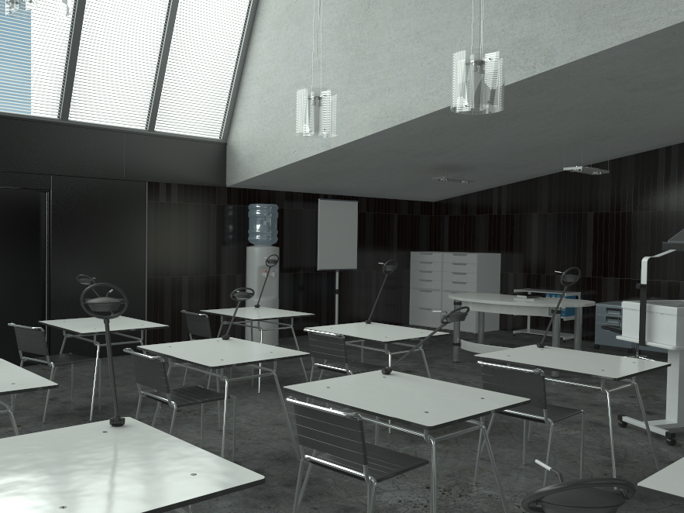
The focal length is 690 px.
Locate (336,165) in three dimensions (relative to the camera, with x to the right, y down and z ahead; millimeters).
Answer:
(-63, -1053, 7953)

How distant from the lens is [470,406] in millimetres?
2897

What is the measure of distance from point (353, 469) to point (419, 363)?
4.80 meters

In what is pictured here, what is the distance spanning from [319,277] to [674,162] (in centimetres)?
480

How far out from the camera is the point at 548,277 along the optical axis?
32.2ft

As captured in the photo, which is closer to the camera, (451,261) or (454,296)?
(454,296)

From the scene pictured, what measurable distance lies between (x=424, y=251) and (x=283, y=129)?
166 inches

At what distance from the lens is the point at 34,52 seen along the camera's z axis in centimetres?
683

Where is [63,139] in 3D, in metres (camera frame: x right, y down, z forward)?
(-2.92, -1.23, 7.21)

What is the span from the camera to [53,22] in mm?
6847

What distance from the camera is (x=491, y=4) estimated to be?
5751mm

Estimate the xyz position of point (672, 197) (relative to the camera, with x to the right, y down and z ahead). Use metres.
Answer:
(4.10, -0.73, 8.54)

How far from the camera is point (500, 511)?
136 inches

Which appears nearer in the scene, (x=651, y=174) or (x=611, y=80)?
(x=611, y=80)

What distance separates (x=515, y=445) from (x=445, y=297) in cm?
589

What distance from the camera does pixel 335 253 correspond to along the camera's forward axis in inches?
368

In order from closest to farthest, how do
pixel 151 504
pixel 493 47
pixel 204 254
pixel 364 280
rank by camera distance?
pixel 151 504 < pixel 493 47 < pixel 204 254 < pixel 364 280

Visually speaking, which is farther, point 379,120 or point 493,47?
point 379,120

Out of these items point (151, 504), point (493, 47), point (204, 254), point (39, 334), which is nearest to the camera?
point (151, 504)

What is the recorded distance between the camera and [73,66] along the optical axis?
707 centimetres

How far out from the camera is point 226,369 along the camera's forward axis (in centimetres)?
704

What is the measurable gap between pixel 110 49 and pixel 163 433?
5.89 metres

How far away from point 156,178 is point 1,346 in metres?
2.45
